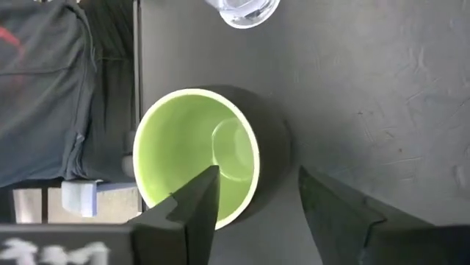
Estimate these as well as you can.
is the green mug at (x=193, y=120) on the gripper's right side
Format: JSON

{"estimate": false}

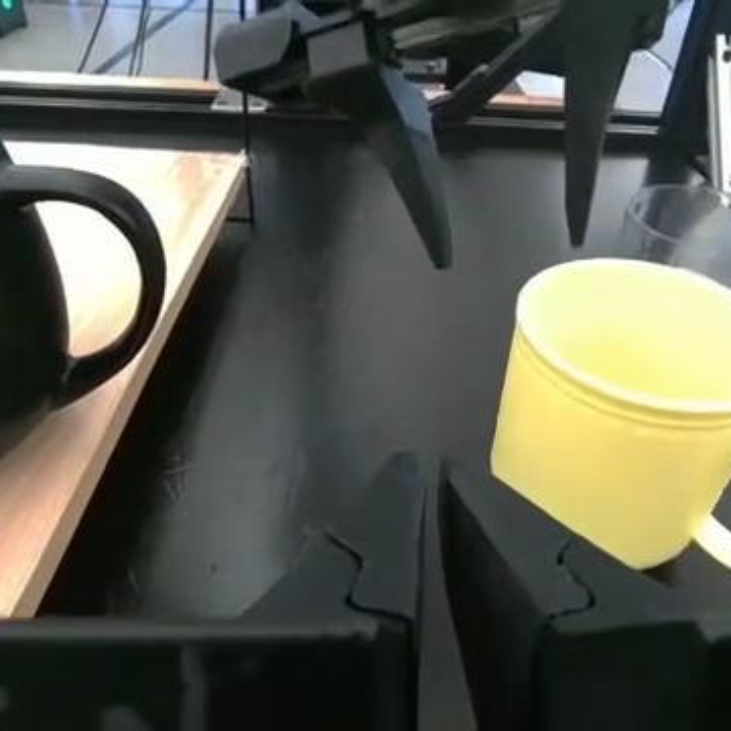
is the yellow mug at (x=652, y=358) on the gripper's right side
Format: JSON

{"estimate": true}

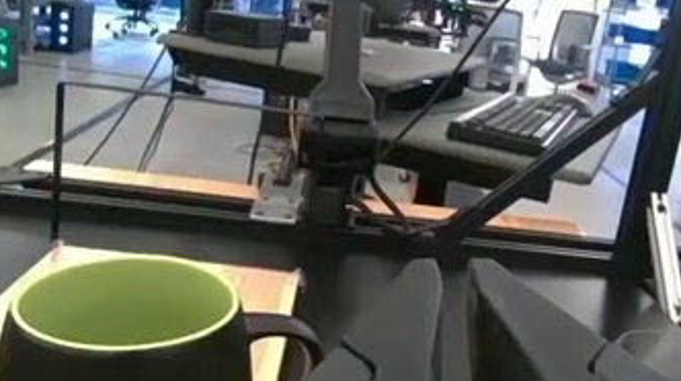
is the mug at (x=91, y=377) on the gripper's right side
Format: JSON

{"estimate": false}

